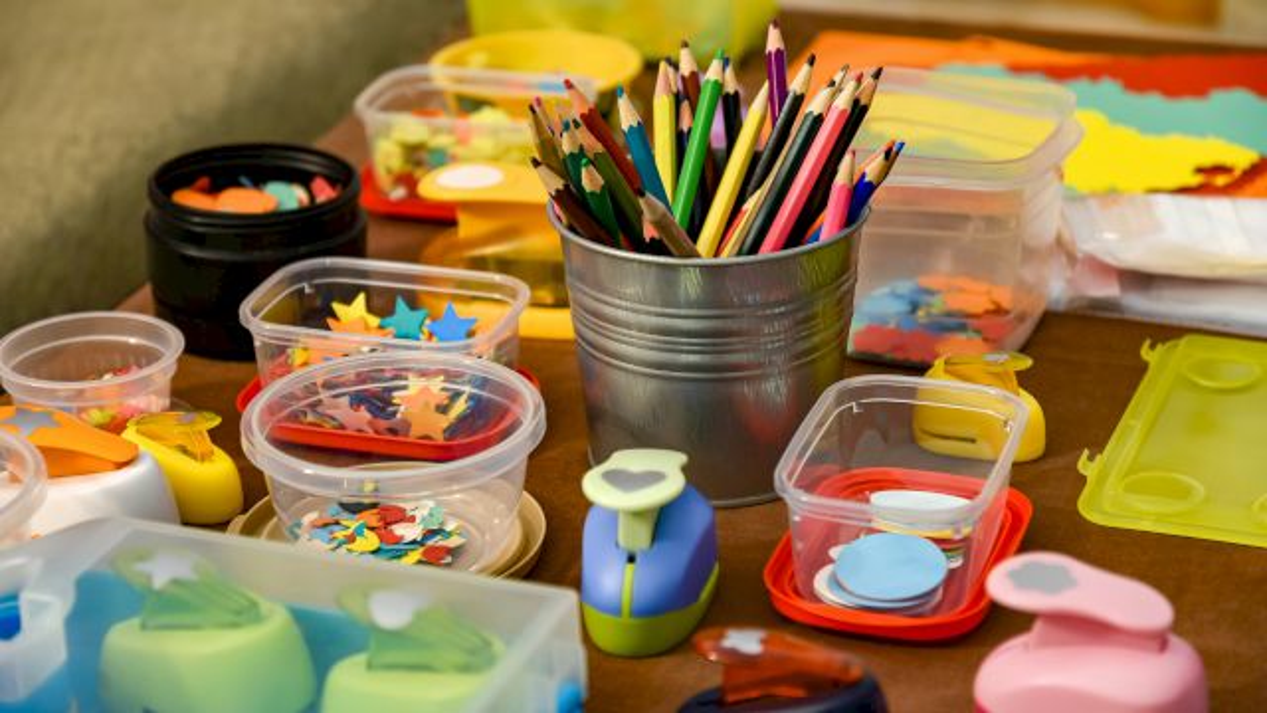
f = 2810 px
Longest visible extent of the clear plastic container near column 396, row 448?
[A] 18 cm
[B] 11 cm
[B]
How wide is the blue and green craft punch near column 646, row 553, so I know how far to open the claw?
[A] 2 cm
[B] 5 cm
[B]
What's the real length of the blue and green craft punch near column 646, row 553, longest dimension?
[A] 5 cm
[B] 7 cm
[B]
How far does the camera sit from the blue and green craft punch near column 646, row 553?
[A] 442 cm
[B] 211 cm
[C] 101 cm
[D] 48 cm
[C]
